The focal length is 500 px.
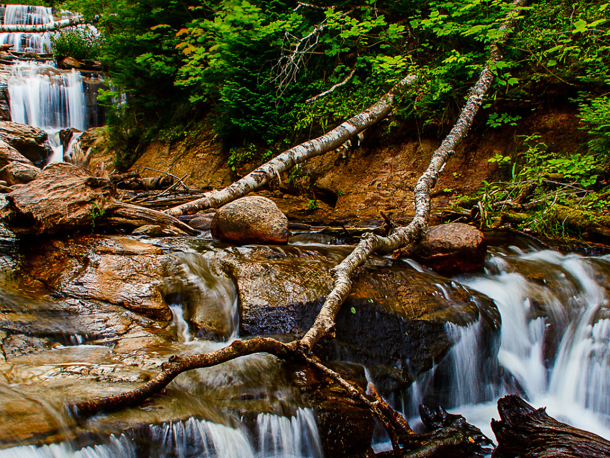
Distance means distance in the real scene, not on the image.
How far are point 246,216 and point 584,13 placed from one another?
7.08 metres

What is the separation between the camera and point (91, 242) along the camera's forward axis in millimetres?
5780

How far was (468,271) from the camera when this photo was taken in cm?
598

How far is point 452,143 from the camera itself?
27.0 ft

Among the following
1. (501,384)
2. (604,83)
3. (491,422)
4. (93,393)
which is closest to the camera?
(93,393)

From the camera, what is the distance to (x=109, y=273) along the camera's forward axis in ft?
17.1

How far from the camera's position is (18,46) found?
67.2ft

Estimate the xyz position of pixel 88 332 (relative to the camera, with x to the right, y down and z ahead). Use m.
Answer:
(-1.99, 0.95, 4.49)

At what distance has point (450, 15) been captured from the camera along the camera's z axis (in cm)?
930

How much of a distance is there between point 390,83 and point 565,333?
6.32 metres

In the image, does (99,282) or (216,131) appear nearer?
(99,282)

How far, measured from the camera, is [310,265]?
555 cm

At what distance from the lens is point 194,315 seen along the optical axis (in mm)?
4900

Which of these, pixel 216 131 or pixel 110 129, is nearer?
pixel 216 131

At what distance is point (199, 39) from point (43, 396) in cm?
1002

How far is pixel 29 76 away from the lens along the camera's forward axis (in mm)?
17008

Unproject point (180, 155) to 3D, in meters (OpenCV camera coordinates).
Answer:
(-3.12, -1.79, 12.57)

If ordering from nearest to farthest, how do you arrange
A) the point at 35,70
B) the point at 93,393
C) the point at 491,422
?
the point at 93,393, the point at 491,422, the point at 35,70

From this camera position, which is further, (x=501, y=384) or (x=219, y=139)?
(x=219, y=139)

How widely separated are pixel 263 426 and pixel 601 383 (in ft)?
11.1

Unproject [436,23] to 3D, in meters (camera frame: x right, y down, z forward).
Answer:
(2.39, -3.71, 9.34)

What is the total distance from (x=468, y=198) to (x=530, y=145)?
4.85 feet

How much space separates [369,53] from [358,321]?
7.46 meters
